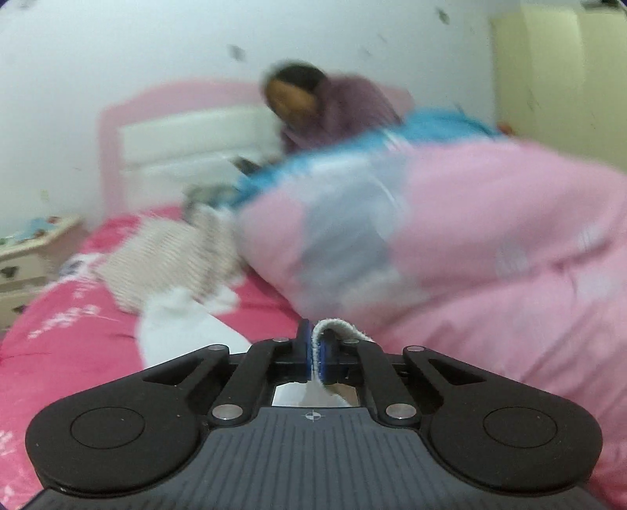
Question: Tell me how far it is between the striped cloth seen at x=169, y=258 and the point at x=441, y=91. Report lengths in cm. A rough figure will do.
Answer: 152cm or so.

Question: In this picture, how far from the camera is the striped cloth seen at x=169, y=258? Report lengths in cm. A rough figure will do.
Answer: About 55cm.

Question: depth check: the garment seen at x=176, y=329 beyond the point at x=182, y=175?
Answer: No

Question: distance from camera to the pink headboard seen at x=176, y=149? Report lengths in cm. A rough figure will do.
Answer: Somewhere near 105cm.

Question: Please tell me the depth of the point at x=150, y=174 as seen from the camera. Report lengths in cm. A rough figure will do.
Answer: Its depth is about 104cm.

Question: Estimate how far from the lens the point at x=260, y=363 is. Report lengths in cm. A rough figure will do.
Answer: The camera is 8cm from the point at x=260, y=363.

